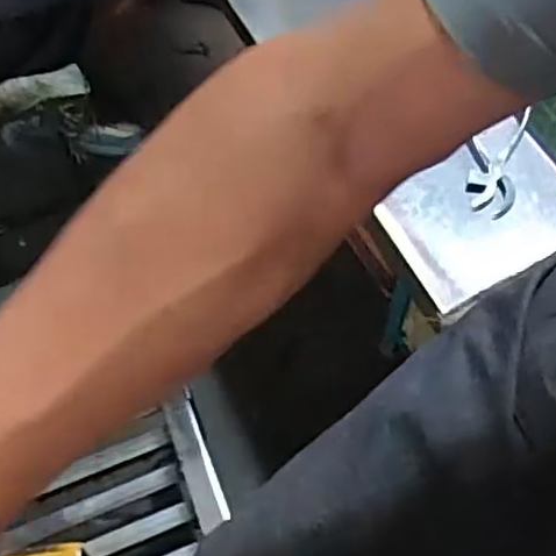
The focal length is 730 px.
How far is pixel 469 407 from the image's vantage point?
53.4cm

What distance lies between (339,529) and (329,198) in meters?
0.325

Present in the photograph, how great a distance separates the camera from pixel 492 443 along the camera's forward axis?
0.526m

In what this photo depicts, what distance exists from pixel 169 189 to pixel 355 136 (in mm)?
74

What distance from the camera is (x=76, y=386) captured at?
275mm

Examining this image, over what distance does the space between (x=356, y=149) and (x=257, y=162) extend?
0.038 metres

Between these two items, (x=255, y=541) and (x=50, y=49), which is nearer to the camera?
(x=255, y=541)

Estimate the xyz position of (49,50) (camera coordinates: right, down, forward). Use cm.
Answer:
(-37.8, -37.9, 122.6)

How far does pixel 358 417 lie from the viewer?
0.569 meters

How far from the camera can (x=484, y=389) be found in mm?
535

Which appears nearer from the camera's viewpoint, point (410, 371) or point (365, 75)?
point (365, 75)

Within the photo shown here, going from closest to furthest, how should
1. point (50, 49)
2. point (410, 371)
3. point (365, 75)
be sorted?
point (365, 75)
point (410, 371)
point (50, 49)

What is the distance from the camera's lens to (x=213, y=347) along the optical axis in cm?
30.0

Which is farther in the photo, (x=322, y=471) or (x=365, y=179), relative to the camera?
(x=322, y=471)

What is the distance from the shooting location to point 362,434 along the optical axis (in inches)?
21.79

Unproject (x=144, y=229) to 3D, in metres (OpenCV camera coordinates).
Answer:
(-0.050, -0.019, 0.283)

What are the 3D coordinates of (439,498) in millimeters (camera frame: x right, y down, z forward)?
(115, 156, 526)

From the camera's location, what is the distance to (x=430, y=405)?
544 millimetres

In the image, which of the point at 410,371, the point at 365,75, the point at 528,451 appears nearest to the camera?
the point at 365,75

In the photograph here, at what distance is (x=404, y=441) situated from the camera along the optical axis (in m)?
0.539

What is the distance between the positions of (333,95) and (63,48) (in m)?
1.092

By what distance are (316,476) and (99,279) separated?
31.9 cm

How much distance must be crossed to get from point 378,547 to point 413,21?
39.1 centimetres
